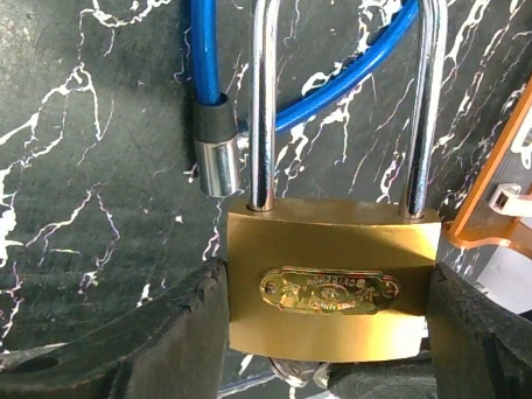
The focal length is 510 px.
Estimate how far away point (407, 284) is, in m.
0.14
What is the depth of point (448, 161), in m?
0.52
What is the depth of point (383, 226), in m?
0.13
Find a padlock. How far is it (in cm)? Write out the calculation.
Position in the image: (329, 256)
Edge pixels: (250, 138), (432, 143)
Apparent span = √((432 − 250)² + (143 − 138)²) = 182 px
Physical span ≈ 4.7 cm
Depth = focal length × physical span ÷ apparent span = 510 × 4.7 ÷ 182 = 13.2 cm
